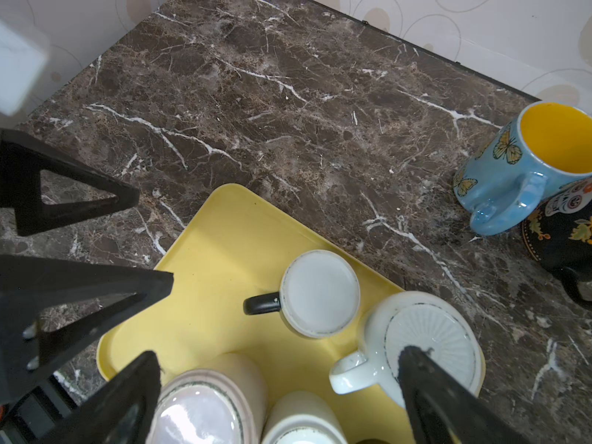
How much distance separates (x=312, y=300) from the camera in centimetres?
21.4

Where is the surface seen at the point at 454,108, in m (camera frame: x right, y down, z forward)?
(0.256, -0.173, 0.420)

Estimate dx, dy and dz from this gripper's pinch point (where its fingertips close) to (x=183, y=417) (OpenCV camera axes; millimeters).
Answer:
(-73, 81, 79)

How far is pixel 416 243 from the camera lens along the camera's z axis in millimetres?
344

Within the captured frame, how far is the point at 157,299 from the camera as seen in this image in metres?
0.14

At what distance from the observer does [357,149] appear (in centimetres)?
39.0

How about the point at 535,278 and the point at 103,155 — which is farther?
the point at 103,155

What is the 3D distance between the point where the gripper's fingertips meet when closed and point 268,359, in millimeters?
221

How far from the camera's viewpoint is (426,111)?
1.366ft

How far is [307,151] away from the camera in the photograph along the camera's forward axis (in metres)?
0.39

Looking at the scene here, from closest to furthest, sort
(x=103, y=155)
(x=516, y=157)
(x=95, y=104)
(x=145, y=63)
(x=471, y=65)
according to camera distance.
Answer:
(x=516, y=157), (x=103, y=155), (x=95, y=104), (x=145, y=63), (x=471, y=65)

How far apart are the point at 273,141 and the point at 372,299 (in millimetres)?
258

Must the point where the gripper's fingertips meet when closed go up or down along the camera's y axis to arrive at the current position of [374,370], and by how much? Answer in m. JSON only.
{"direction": "down", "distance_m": 0.069}

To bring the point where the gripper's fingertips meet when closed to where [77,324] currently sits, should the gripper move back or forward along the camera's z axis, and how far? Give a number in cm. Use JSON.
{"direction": "forward", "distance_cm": 2.7}

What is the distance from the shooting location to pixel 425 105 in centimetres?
42.1

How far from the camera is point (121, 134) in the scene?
39.3 cm

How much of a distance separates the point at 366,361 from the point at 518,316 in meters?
0.23

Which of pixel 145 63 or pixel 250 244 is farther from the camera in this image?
pixel 145 63

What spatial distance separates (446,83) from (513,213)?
0.901ft

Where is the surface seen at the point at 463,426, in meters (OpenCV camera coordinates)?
(0.042, 0.049, 0.066)

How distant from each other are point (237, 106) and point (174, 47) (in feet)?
0.63

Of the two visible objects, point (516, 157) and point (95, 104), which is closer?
point (516, 157)

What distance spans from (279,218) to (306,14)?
1.349 feet

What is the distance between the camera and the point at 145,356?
3.28 inches

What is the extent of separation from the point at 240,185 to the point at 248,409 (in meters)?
0.26

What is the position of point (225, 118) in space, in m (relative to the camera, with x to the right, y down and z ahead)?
(-0.118, -0.162, 0.406)

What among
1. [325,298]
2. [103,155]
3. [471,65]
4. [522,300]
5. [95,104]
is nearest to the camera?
[325,298]
